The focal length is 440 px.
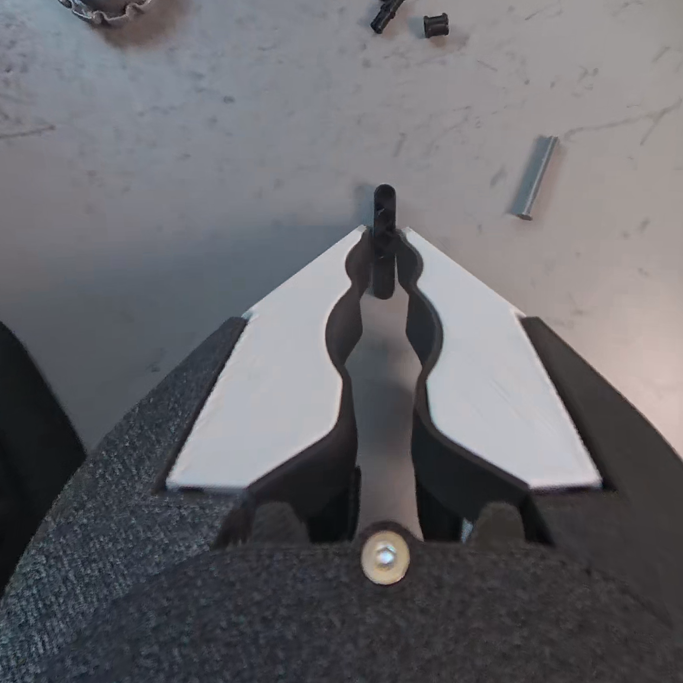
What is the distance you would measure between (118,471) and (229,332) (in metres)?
0.03

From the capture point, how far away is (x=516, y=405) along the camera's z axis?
0.246 ft

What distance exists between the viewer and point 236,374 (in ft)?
0.28

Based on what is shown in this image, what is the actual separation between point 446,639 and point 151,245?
15.1 centimetres

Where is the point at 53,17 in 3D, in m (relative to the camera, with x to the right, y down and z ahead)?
(-0.105, -0.121, 0.156)

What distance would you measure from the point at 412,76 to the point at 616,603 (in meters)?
0.16

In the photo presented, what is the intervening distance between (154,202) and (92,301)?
0.04m

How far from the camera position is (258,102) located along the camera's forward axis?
0.15 m

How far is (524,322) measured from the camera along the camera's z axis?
0.09 meters

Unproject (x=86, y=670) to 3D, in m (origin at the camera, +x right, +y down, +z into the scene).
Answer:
(-0.024, 0.031, 0.052)

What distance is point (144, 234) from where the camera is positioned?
16.1 centimetres

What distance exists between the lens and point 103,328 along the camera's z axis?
0.17 metres

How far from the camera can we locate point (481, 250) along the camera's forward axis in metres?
0.15

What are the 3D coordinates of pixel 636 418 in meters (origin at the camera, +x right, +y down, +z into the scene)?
(0.050, 0.012, 0.071)

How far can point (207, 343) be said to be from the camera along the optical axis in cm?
9.3

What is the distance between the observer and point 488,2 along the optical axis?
138 millimetres

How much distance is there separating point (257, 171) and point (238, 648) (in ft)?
0.46

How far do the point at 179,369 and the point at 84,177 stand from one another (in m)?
0.12
